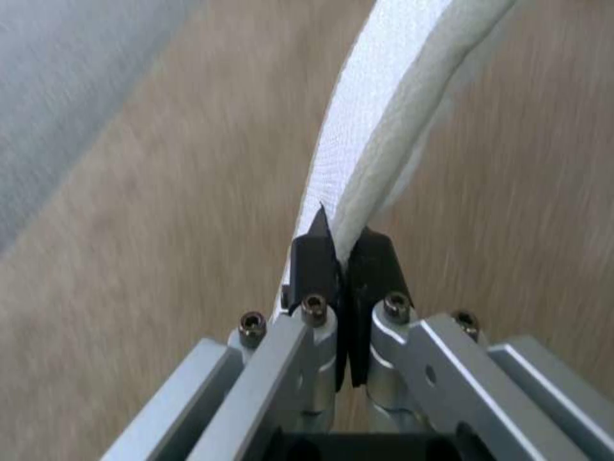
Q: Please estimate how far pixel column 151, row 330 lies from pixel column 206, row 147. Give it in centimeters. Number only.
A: 15.4
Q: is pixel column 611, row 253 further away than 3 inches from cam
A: yes
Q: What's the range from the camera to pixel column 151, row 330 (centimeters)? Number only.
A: 24.2
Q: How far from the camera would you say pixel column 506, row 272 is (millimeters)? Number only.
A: 187
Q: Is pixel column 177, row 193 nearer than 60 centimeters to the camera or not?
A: yes
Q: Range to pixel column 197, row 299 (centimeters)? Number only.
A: 24.3
